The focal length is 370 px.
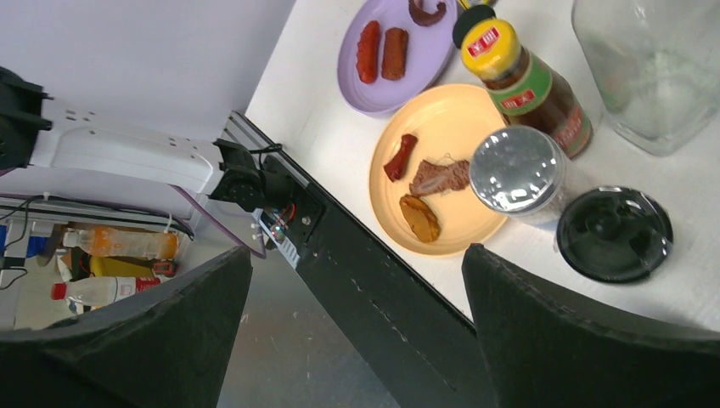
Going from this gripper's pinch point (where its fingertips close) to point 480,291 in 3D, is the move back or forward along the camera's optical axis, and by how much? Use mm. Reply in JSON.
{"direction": "back", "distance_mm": 21}

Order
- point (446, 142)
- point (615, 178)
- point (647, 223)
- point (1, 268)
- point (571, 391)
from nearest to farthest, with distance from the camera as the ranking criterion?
1. point (571, 391)
2. point (647, 223)
3. point (615, 178)
4. point (446, 142)
5. point (1, 268)

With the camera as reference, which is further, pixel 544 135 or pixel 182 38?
pixel 182 38

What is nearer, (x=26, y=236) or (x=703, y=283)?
(x=703, y=283)

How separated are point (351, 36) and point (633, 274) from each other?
48.6 cm

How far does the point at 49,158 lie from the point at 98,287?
49.2 cm

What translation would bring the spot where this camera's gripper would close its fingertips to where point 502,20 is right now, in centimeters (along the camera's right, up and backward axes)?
(8.4, 12.7, -6.3)

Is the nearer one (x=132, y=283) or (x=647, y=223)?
(x=647, y=223)

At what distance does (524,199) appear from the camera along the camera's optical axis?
22.9 centimetres

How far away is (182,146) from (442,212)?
351 millimetres

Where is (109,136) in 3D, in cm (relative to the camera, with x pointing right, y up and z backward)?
(-29.1, 8.2, -41.9)

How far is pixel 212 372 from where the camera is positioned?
4.28 inches

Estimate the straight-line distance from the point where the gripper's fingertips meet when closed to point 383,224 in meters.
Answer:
0.309

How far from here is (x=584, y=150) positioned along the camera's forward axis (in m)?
0.342

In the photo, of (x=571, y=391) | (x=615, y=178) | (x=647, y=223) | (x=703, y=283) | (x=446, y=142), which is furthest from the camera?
(x=446, y=142)

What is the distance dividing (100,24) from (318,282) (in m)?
0.562

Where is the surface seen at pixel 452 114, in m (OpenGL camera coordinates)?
(0.109, 0.111, -0.435)

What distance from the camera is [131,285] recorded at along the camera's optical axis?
0.815m

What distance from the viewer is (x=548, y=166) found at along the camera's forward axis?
0.727ft

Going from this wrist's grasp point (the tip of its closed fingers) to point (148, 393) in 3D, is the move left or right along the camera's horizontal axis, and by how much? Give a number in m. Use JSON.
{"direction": "left", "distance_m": 0.043}

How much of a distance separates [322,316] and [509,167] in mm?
386

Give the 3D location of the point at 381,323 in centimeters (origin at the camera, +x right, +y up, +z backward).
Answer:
(2.6, -14.7, -46.5)

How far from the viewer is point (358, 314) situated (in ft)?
1.616

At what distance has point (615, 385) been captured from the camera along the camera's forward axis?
0.062 meters

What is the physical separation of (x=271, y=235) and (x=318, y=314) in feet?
0.585

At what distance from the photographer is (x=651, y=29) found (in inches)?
6.58

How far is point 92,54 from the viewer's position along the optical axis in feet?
2.058
